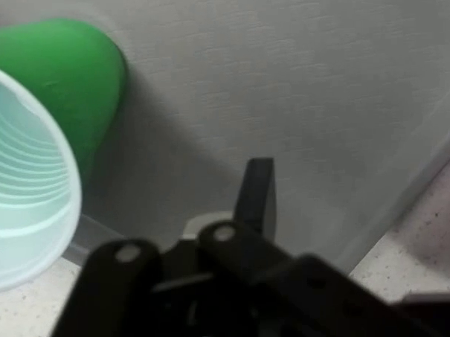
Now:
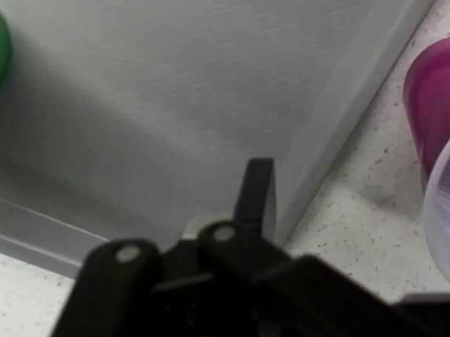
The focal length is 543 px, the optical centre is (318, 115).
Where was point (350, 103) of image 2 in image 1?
[419, 173]
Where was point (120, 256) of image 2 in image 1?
on the gripper
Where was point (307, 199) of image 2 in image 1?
[365, 251]
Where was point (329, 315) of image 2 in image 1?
on the gripper
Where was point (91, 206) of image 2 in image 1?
[165, 232]
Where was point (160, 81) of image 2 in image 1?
[251, 131]
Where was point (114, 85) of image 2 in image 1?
[210, 129]
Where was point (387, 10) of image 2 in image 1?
out of view
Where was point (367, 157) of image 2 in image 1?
[420, 218]
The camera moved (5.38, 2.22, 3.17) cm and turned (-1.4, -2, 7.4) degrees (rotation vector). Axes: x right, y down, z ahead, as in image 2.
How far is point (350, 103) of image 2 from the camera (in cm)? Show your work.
Same point in image 1: (419, 173)
Lens distortion: small
Corrected for the turn = (419, 173) rotated by (1.4, 2, -7.4) degrees = (444, 145)
Parallax in x = 444 - 350 = 94 px
Pixels from centre = 444 - 318 = 126 px
Depth = (focal length * move right - pixels from centre * move ahead) / parallax = (543 * 5.38 - 126 * 3.17) / 94 = (2921.34 - 399.42) / 94 = 2521.92 / 94 = 26.8 cm
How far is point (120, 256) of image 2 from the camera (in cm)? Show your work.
Same point in image 1: it moves with the camera, so can't triangulate
Depth ≈ 10.5 cm
